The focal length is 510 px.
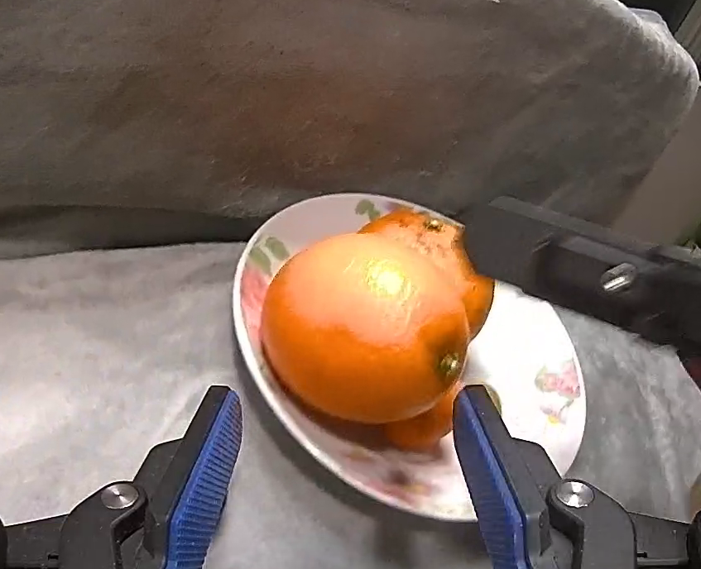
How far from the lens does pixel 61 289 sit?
0.196 m

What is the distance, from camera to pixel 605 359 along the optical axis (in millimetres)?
319

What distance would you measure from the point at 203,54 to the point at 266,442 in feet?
0.492

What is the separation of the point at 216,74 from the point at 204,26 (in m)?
0.021

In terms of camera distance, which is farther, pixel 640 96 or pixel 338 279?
pixel 640 96

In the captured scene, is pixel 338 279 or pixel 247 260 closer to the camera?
pixel 338 279

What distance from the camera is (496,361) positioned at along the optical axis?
0.864ft

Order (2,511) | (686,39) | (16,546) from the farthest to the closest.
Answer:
1. (686,39)
2. (2,511)
3. (16,546)

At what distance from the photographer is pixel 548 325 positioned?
0.885 feet

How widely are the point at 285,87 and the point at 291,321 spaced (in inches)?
3.88

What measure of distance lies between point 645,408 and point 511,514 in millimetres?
287

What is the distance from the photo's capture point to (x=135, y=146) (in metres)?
0.184

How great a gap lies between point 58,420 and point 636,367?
35.7cm

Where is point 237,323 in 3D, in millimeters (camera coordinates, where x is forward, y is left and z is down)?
(188, 42, 15)

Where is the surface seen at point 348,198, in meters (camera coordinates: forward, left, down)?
(0.271, 0.001, -0.046)

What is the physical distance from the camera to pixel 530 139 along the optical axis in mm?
302

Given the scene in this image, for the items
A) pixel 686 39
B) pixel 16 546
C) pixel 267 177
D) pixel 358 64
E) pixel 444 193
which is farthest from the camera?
pixel 686 39

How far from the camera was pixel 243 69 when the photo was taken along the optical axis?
0.179m

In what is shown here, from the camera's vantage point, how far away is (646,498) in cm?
24.1

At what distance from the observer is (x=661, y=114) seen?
0.338 m

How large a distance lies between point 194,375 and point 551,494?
0.157 m

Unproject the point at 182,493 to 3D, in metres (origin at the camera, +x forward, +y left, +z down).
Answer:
(0.080, 0.029, 0.036)

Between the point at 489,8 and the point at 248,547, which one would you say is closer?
the point at 248,547
